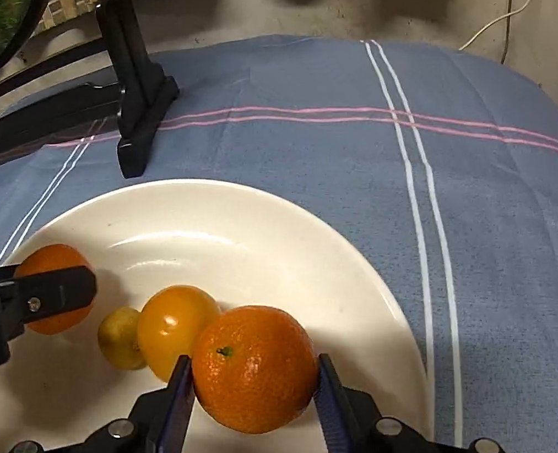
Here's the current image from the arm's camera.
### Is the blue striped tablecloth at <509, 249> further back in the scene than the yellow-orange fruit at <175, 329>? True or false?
true

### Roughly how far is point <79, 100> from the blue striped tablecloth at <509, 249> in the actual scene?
14.7 in

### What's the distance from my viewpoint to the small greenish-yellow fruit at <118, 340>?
5.2 in

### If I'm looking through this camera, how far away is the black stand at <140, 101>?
10.6 in

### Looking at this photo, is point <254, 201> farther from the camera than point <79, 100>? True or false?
false

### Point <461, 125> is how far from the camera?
9.2 in

